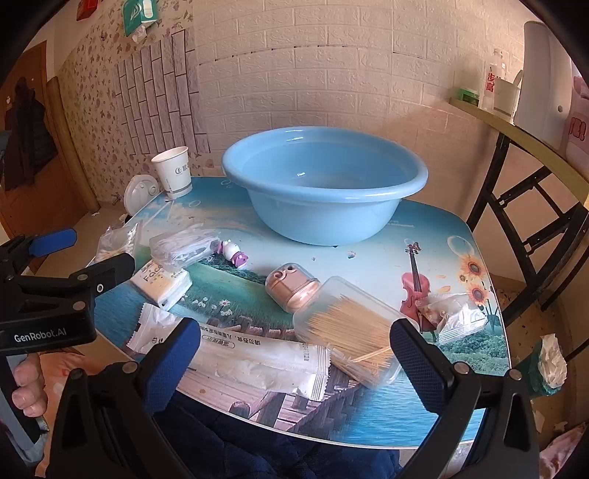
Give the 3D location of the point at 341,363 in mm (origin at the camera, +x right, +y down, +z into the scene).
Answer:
(36, 87, 159)

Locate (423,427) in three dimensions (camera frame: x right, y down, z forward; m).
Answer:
(0.102, 0.139, 0.117)

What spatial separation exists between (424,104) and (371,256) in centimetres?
60.2

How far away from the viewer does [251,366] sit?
15.3cm

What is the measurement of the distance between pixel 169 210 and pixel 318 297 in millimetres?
304

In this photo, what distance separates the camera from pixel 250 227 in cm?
30.1

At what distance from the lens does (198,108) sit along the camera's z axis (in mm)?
722

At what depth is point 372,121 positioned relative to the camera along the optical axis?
600mm

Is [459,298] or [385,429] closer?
[385,429]

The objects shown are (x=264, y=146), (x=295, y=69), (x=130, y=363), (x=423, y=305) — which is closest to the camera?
(x=130, y=363)

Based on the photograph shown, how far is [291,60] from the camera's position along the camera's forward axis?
523 millimetres

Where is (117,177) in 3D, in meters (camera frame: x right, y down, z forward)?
(-1.294, -0.548, 1.193)

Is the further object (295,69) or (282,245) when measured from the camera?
(295,69)

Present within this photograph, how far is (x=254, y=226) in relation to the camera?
0.990 feet

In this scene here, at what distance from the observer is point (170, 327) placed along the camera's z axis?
181 mm

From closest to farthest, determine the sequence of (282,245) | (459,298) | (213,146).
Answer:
(459,298) < (282,245) < (213,146)

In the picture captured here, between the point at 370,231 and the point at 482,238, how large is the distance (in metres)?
0.849

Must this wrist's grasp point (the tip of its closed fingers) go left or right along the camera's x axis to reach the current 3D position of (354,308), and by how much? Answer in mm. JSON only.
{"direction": "right", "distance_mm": 51}

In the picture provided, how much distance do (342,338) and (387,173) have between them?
25.0 cm

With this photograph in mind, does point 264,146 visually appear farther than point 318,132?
No

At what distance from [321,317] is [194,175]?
3.443 ft

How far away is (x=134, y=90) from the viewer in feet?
2.249

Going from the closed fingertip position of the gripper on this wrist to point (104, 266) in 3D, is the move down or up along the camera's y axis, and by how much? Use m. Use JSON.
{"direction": "up", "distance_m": 0.028}

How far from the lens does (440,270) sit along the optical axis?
23.8 cm

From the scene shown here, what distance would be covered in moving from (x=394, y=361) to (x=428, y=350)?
0.343ft

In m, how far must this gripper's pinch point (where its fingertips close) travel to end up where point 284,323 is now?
0.074

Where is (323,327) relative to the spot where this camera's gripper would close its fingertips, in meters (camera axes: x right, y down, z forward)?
(0.023, 0.026, 0.052)
